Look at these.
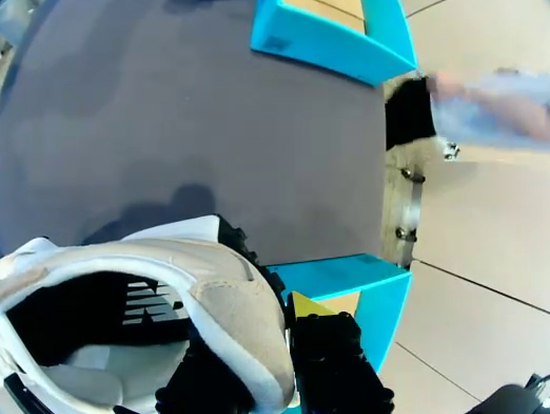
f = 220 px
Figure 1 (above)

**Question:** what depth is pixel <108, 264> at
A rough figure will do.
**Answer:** 8cm

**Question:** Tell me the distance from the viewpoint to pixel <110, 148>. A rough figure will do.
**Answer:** 28cm

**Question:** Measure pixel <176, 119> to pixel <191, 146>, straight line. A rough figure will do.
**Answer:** 5cm

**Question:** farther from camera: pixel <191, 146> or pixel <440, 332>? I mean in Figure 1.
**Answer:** Pixel <440, 332>

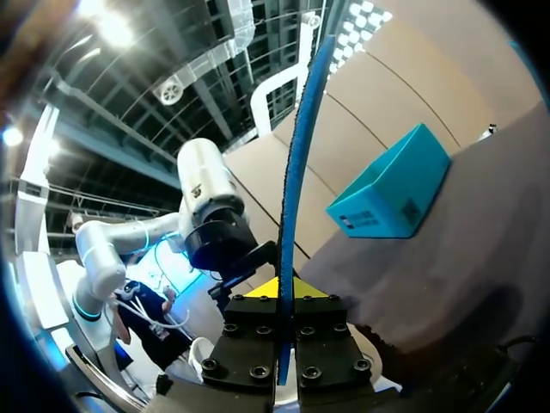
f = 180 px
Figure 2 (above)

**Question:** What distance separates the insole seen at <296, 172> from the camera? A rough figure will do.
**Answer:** 8cm

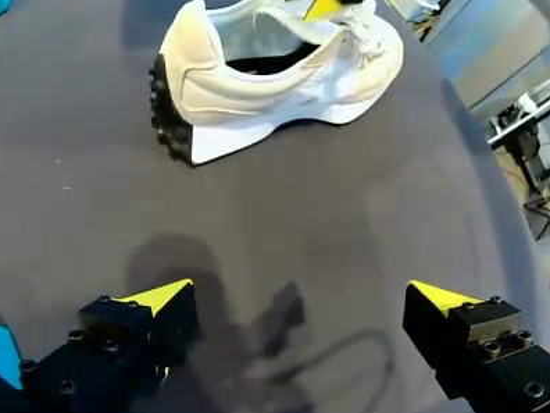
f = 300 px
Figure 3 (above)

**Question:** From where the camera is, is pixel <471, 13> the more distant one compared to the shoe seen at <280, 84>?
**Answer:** Yep

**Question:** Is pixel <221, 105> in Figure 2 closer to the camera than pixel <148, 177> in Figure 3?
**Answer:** Nope

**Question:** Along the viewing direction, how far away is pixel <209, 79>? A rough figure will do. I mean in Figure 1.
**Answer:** 33cm

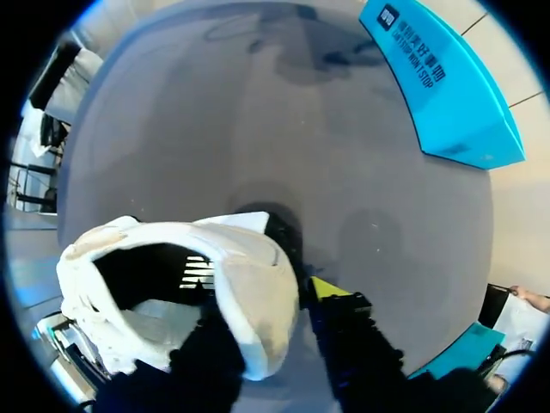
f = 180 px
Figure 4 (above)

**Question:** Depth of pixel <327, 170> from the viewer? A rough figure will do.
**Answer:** 17cm

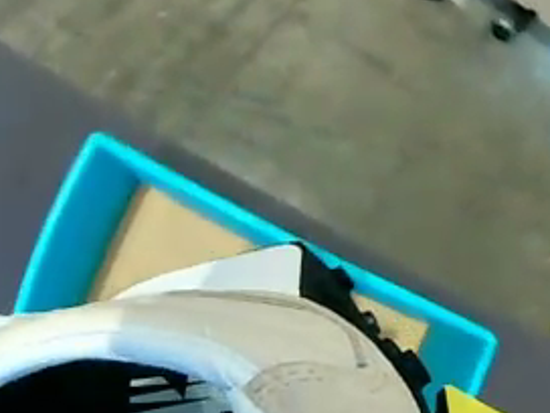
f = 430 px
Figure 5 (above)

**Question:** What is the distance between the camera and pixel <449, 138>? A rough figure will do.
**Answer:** 130cm

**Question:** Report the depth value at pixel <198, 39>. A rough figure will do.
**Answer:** 132cm

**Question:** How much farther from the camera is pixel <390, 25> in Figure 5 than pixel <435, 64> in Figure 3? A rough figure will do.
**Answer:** 96cm

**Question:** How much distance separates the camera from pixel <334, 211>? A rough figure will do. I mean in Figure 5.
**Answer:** 124cm

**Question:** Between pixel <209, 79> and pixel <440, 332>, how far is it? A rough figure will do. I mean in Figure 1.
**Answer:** 202cm

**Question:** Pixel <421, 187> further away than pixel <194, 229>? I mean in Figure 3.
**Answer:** Yep

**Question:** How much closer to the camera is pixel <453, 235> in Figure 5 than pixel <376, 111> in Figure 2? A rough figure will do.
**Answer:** 34cm

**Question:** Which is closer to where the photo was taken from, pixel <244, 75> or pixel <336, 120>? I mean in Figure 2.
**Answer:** Pixel <336, 120>

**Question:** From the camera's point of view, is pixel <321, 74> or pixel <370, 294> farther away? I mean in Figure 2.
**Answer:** Pixel <370, 294>

